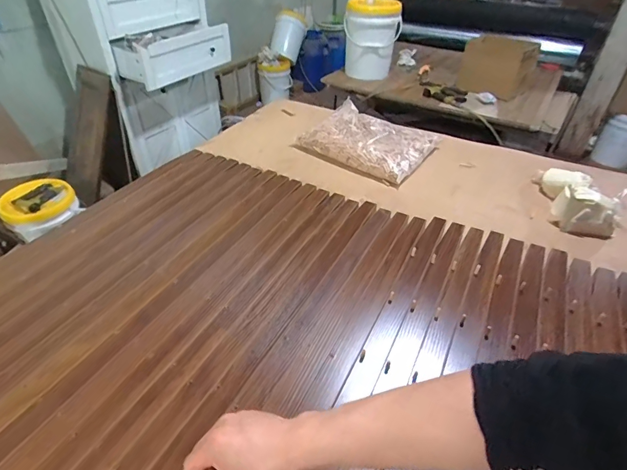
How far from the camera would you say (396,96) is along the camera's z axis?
2.068 m

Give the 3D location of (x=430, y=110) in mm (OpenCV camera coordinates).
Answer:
(631, -673, 2064)

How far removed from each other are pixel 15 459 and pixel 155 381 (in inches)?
6.79

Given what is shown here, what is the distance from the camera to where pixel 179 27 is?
2.177 meters

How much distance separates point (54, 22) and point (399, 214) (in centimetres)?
206.1

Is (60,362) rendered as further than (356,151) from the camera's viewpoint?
No

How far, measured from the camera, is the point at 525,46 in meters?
2.045

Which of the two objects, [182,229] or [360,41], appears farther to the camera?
[360,41]

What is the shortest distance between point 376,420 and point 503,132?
200.0 centimetres

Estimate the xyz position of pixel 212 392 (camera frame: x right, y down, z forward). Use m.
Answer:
(-0.140, 0.218, 0.528)

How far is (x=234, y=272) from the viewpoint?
70.0 centimetres

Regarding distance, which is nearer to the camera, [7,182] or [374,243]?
[374,243]

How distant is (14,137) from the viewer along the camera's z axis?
5.954ft

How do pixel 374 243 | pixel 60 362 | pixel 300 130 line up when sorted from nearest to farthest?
pixel 60 362 < pixel 374 243 < pixel 300 130

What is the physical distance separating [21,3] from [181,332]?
207.2cm

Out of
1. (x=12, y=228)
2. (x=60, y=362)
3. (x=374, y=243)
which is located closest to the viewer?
(x=60, y=362)

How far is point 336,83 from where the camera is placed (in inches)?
90.47

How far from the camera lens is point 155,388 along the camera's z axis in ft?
1.756

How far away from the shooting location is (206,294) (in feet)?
2.158

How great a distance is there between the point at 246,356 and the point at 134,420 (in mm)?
164

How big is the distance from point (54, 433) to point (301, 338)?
345 mm

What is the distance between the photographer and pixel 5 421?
49.3 centimetres

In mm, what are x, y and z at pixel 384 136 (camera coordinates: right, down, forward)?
(202, -278, 1076)
